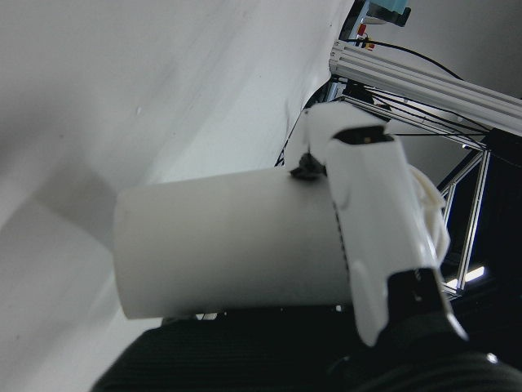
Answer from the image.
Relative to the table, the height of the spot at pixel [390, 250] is 12.2 centimetres.
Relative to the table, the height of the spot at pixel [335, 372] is 12.1 centimetres.
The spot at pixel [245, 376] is 10.3 centimetres above the table.
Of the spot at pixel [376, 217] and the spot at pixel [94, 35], the spot at pixel [94, 35] is lower.
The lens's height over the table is 10.5 centimetres.
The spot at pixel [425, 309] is 13.2 centimetres above the table.
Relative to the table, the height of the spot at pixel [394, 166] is 11.7 centimetres.
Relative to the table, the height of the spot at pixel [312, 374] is 11.7 centimetres.
